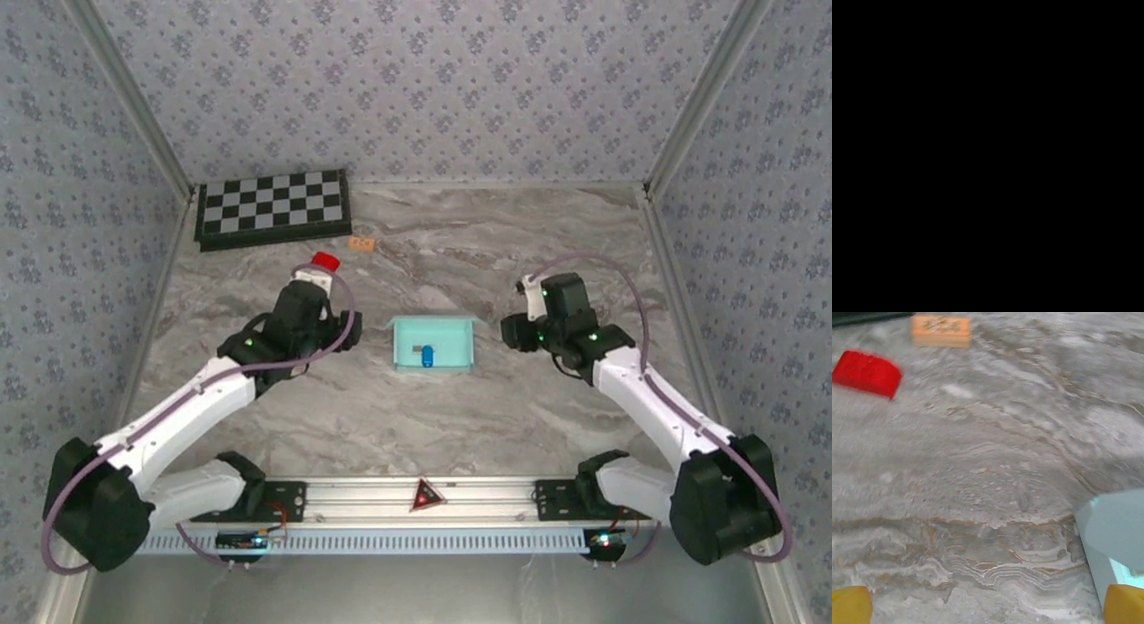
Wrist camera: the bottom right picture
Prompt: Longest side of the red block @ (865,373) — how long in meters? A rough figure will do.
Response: approx. 0.06 meters

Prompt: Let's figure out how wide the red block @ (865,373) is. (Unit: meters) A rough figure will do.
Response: approx. 0.04 meters

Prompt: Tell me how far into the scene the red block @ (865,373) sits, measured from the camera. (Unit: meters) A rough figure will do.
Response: approx. 0.27 meters

